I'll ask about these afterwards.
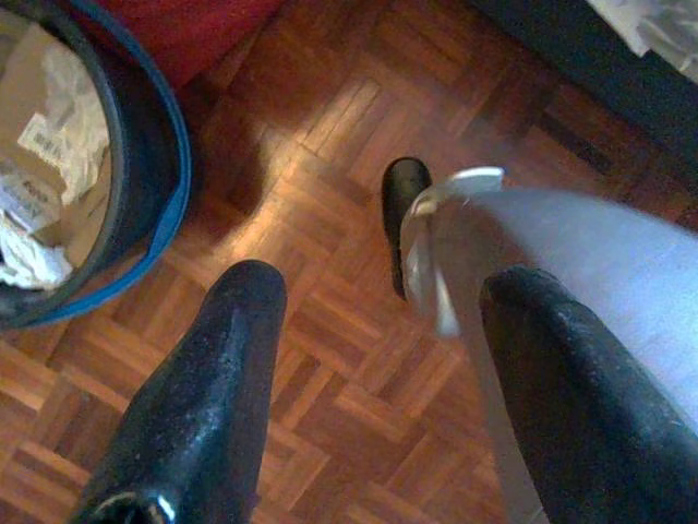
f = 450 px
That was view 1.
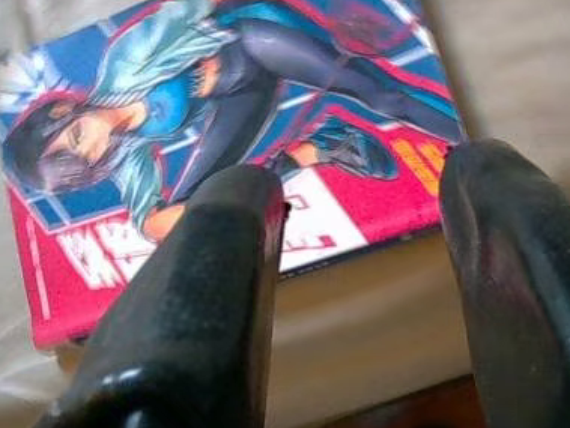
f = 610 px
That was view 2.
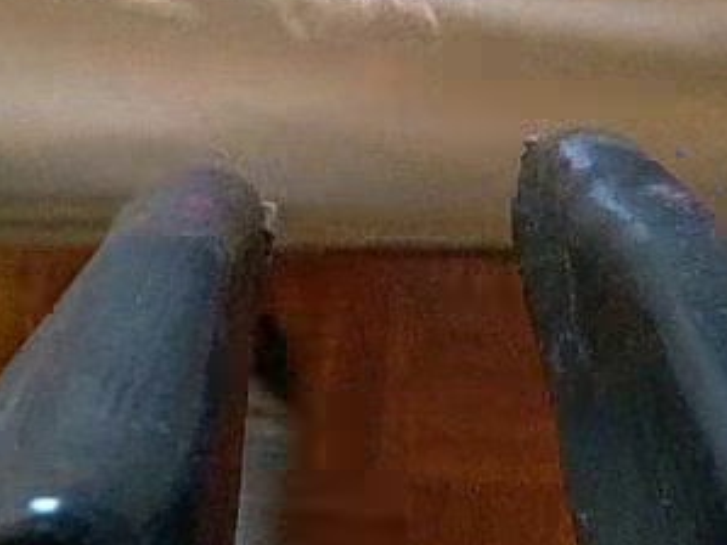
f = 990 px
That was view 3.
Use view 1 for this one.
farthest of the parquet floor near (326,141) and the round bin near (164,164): parquet floor
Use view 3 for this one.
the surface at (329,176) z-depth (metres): 0.281
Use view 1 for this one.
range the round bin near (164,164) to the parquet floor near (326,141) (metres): 0.241
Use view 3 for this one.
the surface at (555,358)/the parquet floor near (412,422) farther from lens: parquet floor near (412,422)
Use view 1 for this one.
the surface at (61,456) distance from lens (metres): 0.704
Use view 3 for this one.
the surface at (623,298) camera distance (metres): 0.071
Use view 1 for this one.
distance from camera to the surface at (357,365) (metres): 0.659
